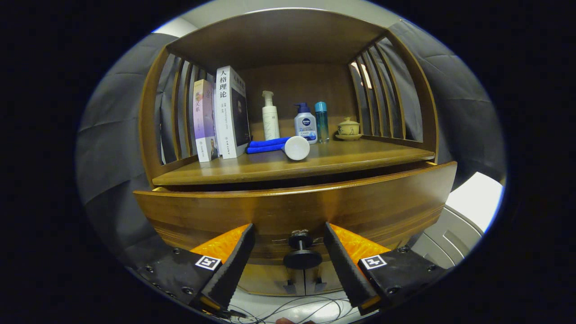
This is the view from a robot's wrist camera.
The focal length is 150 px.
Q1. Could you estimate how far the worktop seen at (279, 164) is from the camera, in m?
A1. ~0.219 meters.

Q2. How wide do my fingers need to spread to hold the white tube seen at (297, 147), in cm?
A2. ~3.9 centimeters.

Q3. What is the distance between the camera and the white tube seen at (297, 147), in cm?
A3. ~21.2 centimeters.

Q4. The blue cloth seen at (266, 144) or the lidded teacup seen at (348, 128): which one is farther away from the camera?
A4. The lidded teacup.

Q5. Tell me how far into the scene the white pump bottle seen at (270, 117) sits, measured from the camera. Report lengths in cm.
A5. ~39.8 centimeters.

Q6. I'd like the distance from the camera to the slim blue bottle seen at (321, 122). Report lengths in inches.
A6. ~16.3 inches.

